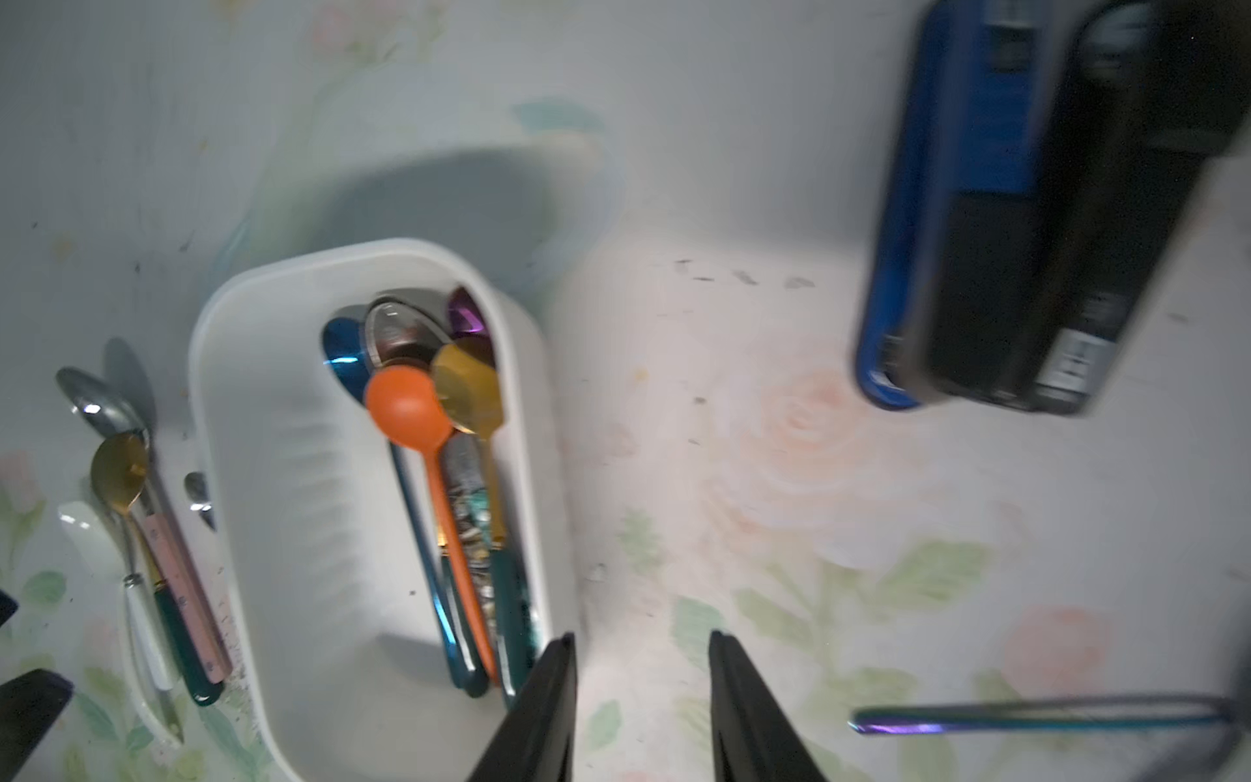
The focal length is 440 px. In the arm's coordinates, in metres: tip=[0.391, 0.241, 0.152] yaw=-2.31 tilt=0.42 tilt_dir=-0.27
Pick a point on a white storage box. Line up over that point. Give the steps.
White storage box: at (270, 378)
Going straight down, the gripper lands at: (683, 480)
Error right in the picture ≈ -0.215 m
Error up in the picture ≈ 0.047 m
Picture right, in the arm's axes = (cos(yaw), sin(yaw)) = (cos(-2.31), sin(-2.31)) = (-0.674, -0.739)
Picture up, in the arm's axes = (-sin(yaw), cos(yaw)) = (0.739, -0.674)
Move = error right × picture right + error up × picture up = -0.215 × (-0.674, -0.739) + 0.047 × (0.739, -0.674) = (0.180, 0.127) m
Goal = tip + move = (0.391, 0.241) + (0.180, 0.127) = (0.571, 0.368) m
Length of the move = √(0.180² + 0.127²) = 0.220 m
Already lined up (within 0.02 m)? 0.220 ≥ 0.02, so no
